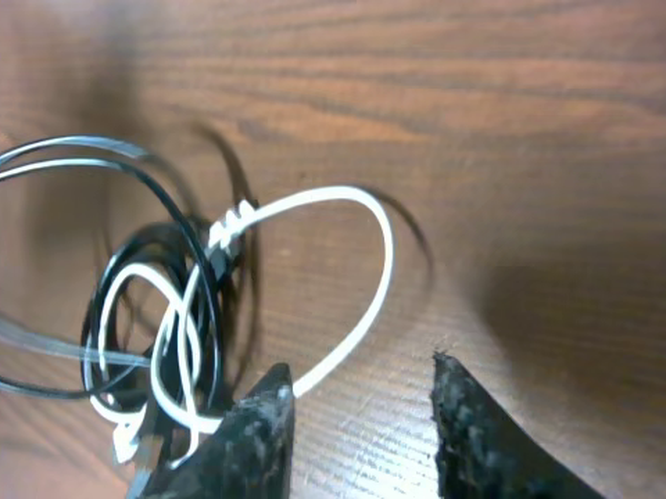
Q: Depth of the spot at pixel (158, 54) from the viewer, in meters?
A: 0.286 m from the camera.
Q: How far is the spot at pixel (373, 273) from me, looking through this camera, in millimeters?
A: 176 mm or so.
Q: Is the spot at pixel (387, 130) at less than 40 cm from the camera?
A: yes
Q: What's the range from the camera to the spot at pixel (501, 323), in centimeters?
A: It's 14.8 cm away.
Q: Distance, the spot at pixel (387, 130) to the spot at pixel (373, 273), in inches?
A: Roughly 2.4 in.
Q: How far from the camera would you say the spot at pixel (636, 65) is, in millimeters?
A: 144 mm or so.
